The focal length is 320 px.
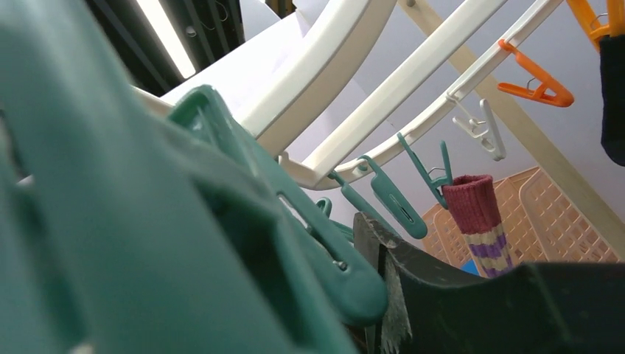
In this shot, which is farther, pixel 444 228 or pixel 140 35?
pixel 140 35

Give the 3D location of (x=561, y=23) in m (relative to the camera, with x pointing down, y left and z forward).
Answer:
(-0.198, -0.312, 0.398)

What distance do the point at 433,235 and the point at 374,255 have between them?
2.241ft

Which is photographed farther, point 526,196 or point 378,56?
point 378,56

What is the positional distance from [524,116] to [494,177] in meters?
0.333

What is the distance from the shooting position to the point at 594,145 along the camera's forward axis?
44.6 cm

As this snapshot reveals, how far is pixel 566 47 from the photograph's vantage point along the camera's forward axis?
40.8cm

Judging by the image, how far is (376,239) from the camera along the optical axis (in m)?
0.102

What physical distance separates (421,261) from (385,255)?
0.010 m

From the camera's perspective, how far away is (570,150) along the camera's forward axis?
1.576 ft

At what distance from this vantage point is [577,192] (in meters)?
0.341

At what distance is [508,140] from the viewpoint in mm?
569

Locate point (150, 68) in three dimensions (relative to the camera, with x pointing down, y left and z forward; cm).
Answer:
(-85.3, 124.5, 243.1)

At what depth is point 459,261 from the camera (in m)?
0.681

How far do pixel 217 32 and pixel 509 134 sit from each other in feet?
8.713

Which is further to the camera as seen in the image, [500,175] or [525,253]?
[500,175]

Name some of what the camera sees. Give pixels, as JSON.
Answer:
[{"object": "teal clip", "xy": [324, 258]}]

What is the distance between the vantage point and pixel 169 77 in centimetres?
264.2
